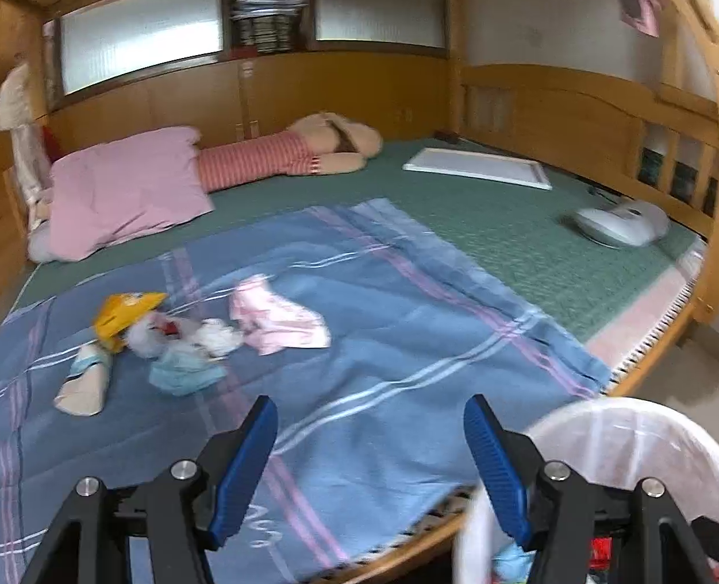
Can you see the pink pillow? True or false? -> True
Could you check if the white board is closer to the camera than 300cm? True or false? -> True
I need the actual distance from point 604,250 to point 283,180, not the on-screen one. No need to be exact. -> Approx. 95cm
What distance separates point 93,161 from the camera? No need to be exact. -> Approx. 80cm
